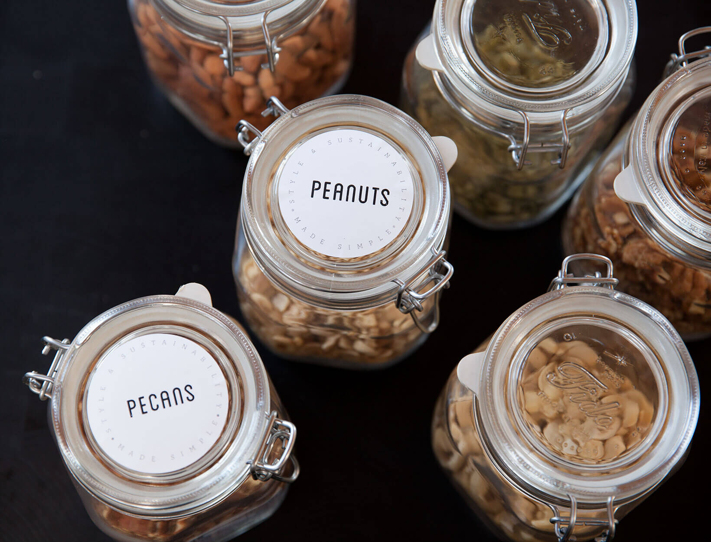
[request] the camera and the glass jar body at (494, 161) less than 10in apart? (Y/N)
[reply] N
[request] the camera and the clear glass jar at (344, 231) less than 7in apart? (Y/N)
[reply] N
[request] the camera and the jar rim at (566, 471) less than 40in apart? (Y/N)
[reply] Y
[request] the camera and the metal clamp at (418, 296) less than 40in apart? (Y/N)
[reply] Y
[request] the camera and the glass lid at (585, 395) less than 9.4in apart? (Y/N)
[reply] N
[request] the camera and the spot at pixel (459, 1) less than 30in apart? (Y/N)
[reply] Y
